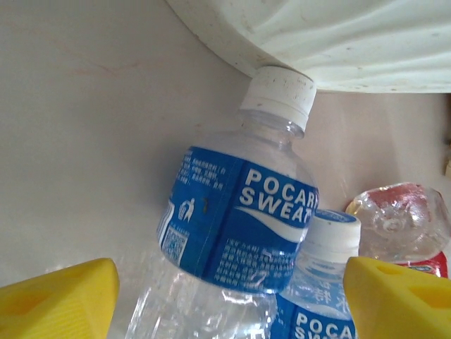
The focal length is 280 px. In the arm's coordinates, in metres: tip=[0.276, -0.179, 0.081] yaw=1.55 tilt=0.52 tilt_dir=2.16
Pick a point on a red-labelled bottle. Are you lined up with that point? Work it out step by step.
Red-labelled bottle: at (402, 219)
Going straight down, the gripper lands at: (225, 266)
Gap right in the picture ≈ 0.125 m
Gap up in the picture ≈ -0.008 m, ignoring height (the point only appears above the landing spot because of the viewpoint)
Picture right, in the arm's axes = (cos(yaw), sin(yaw)) = (cos(1.55), sin(1.55)) = (0.021, 1.000)
Picture up, in the arm's axes = (-sin(yaw), cos(yaw)) = (-1.000, 0.021)
Move = gap right × picture right + gap up × picture up = 0.125 × (0.021, 1.000) + (-0.008) × (-1.000, 0.021) = (0.011, 0.125) m
New position = tip + move = (0.276, -0.179) + (0.011, 0.125) = (0.287, -0.054) m
Length of the move = √(0.011² + 0.125²) = 0.125 m
Lined up (within 0.02 m)? 0.125 ≥ 0.02, so no
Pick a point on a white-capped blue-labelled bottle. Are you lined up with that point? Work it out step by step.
White-capped blue-labelled bottle: at (239, 212)
Going straight down, the gripper lands at: (225, 266)
Gap right in the picture ≈ 0.007 m
Gap up in the picture ≈ 0.019 m
Picture right, in the arm's axes = (cos(yaw), sin(yaw)) = (cos(1.55), sin(1.55)) = (0.021, 1.000)
Picture up, in the arm's axes = (-sin(yaw), cos(yaw)) = (-1.000, 0.021)
Move = gap right × picture right + gap up × picture up = 0.007 × (0.021, 1.000) + 0.019 × (-1.000, 0.021) = (-0.019, 0.007) m
New position = tip + move = (0.276, -0.179) + (-0.019, 0.007) = (0.257, -0.172) m
Length of the move = √((-0.019)² + 0.007²) = 0.02025 m
Lined up (within 0.02 m)? 0.02025 ≥ 0.02, so no
